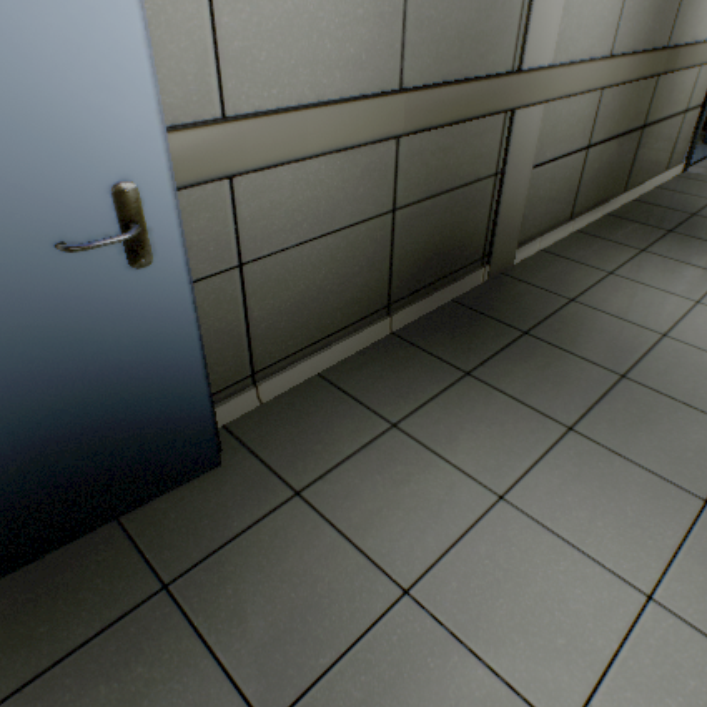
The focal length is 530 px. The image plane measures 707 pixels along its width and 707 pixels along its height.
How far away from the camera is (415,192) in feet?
7.91

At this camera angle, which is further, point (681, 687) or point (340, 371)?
point (340, 371)

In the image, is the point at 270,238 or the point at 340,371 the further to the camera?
the point at 340,371

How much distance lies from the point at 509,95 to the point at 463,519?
199 centimetres

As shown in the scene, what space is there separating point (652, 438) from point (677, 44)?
3.32 m

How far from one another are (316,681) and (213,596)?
0.38 meters

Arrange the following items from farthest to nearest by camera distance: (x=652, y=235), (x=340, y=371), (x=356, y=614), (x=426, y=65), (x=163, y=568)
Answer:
(x=652, y=235)
(x=340, y=371)
(x=426, y=65)
(x=163, y=568)
(x=356, y=614)

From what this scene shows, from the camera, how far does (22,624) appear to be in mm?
1496

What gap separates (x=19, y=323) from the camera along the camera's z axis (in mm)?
1272

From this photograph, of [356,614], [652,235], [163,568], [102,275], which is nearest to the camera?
[102,275]

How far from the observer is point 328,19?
1.71 m

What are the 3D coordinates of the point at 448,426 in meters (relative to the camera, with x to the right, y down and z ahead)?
(0.38, 0.29, 2.16)

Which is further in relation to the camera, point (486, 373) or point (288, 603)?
point (486, 373)

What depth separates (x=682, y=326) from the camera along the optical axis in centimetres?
280

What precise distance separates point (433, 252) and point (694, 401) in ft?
4.42

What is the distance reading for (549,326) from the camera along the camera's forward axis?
279cm

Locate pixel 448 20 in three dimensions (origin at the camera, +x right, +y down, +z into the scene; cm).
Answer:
(38, -134, 210)

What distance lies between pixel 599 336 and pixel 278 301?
167cm

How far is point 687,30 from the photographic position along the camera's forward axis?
3843 mm

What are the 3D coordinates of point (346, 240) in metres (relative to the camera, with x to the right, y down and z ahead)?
(-0.03, -0.48, 2.23)

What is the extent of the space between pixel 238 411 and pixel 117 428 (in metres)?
0.64

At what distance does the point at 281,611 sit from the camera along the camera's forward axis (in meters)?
1.54

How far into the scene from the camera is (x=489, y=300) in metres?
3.01
